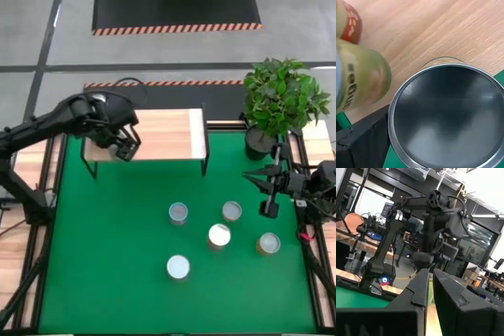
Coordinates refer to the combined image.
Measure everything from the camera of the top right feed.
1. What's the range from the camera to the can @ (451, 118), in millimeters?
Depth: 94 mm.
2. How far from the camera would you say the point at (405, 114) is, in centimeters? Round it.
About 10 cm.
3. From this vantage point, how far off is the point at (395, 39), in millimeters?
The point at (395, 39) sits about 205 mm away.
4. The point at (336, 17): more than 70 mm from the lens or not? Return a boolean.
True
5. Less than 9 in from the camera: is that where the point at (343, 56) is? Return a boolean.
True
